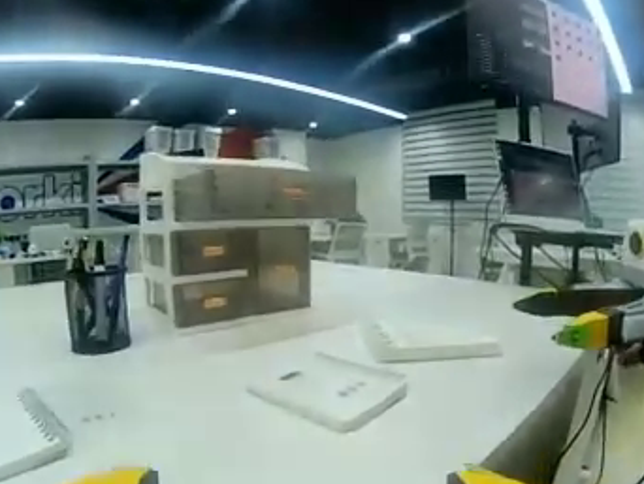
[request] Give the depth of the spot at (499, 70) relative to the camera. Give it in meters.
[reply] ~0.885 meters
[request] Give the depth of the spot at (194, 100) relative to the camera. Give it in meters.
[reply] ~4.936 meters
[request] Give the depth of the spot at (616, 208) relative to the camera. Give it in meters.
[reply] ~3.651 meters
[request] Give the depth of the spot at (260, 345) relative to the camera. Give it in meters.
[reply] ~0.451 meters
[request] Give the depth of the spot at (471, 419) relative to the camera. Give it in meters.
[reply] ~0.262 meters
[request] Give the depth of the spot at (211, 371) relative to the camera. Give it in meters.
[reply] ~0.362 meters
